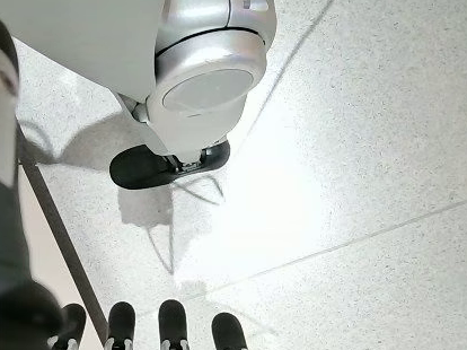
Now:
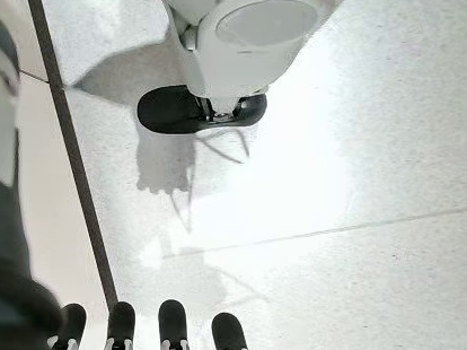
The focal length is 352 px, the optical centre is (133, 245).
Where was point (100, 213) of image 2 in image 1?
[91, 275]
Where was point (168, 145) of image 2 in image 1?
[145, 198]
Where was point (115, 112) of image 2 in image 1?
[89, 177]
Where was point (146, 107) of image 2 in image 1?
[117, 169]
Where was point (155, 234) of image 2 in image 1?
[149, 285]
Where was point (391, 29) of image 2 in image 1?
[329, 61]
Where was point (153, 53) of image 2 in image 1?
[115, 120]
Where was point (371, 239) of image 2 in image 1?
[361, 254]
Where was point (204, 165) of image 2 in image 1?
[183, 211]
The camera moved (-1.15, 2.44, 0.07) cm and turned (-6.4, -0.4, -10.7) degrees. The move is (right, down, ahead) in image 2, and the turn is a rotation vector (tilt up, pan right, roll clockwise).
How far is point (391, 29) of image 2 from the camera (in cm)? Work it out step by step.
Match in image 1: (329, 61)
Lens distortion: too large to triangulate
Depth ≈ 47.3 cm
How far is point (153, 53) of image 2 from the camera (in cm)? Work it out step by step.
Match in image 1: (115, 120)
Lens distortion: too large to triangulate
Depth ≈ 54.1 cm
